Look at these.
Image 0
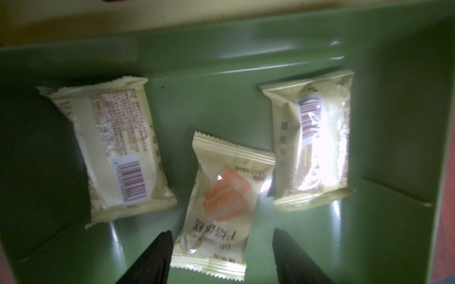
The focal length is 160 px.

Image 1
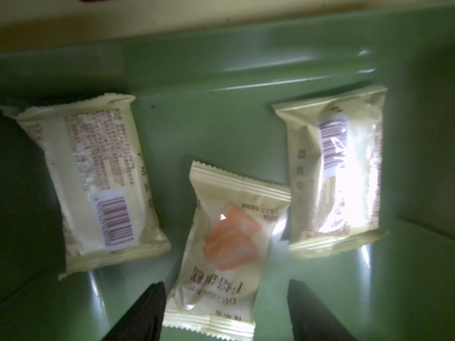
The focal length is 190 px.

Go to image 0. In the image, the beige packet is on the left.
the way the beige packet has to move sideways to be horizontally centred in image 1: right.
